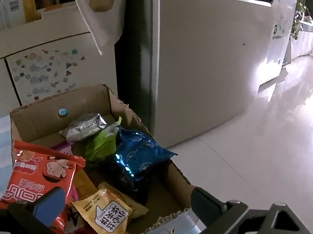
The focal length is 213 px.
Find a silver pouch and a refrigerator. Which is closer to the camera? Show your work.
Silver pouch: at (85, 126), depth ≈ 31.8 cm
Refrigerator: at (210, 62), depth ≈ 54.6 cm
Comparison: 31.8 < 54.6
Answer: silver pouch
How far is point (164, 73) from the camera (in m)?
0.51
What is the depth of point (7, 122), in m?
0.44
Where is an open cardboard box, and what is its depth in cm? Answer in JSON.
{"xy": [36, 122], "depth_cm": 35.9}
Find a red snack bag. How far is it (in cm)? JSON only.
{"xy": [36, 173], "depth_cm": 21.7}
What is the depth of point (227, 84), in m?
0.65
